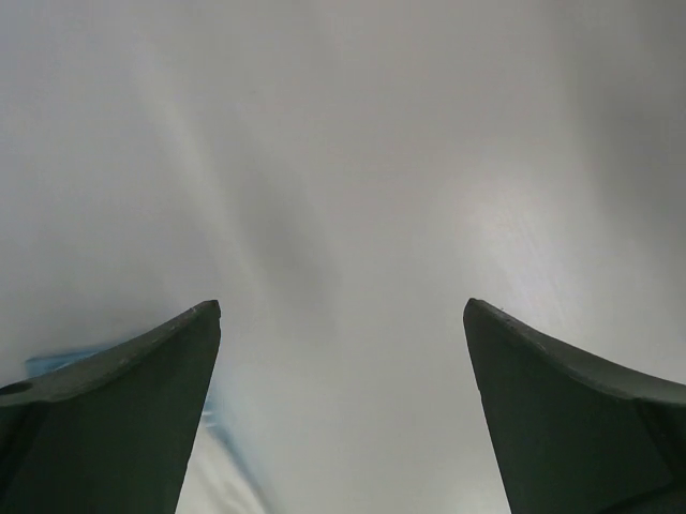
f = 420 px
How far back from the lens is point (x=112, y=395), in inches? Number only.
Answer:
3.2
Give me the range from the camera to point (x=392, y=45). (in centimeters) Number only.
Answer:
24.9
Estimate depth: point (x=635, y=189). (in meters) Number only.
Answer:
0.263
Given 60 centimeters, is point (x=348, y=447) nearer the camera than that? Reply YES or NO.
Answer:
YES
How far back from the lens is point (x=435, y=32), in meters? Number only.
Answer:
0.249
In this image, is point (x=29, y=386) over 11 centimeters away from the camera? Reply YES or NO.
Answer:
NO
